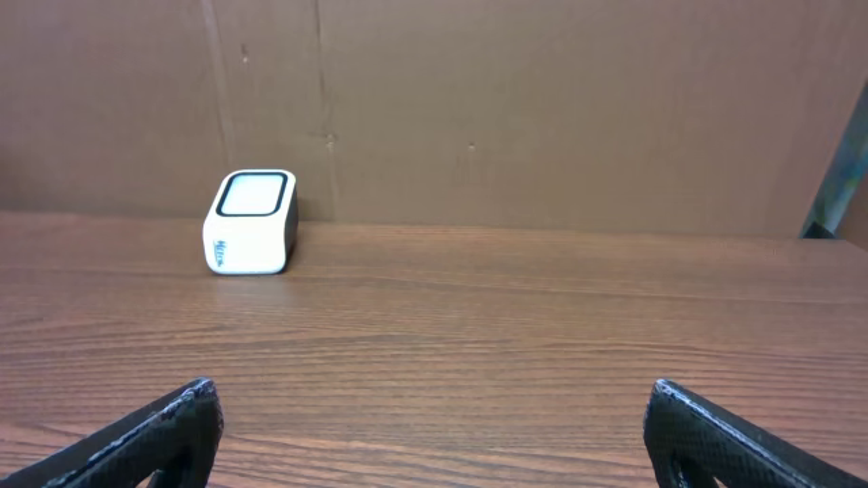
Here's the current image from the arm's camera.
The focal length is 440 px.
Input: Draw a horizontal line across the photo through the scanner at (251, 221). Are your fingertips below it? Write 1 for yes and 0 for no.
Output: 1
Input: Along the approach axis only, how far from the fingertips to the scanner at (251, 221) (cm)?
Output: Approximately 38.0 centimetres
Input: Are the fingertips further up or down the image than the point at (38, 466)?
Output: Up
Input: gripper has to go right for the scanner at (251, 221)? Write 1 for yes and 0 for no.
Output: 0
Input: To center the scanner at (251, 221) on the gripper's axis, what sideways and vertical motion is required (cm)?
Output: 20.1 centimetres left, 11.1 centimetres down
